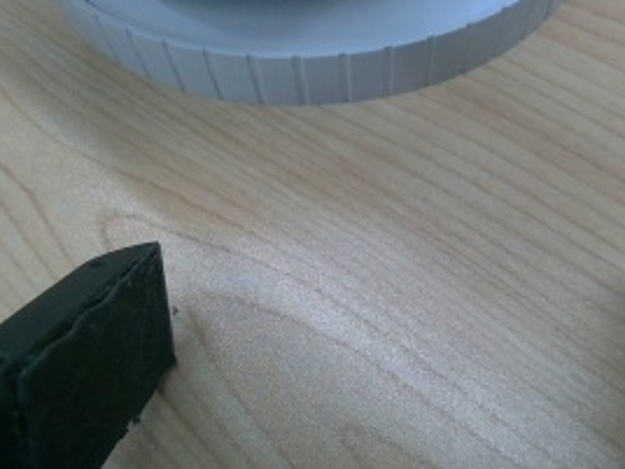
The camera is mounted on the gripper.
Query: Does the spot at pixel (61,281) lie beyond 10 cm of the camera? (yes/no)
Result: no
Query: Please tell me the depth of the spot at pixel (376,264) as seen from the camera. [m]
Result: ~0.102 m
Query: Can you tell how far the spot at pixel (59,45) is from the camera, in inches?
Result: ~5.5 in
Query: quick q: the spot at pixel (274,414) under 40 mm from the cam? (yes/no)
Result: no
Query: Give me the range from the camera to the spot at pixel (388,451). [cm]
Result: ~8.7 cm
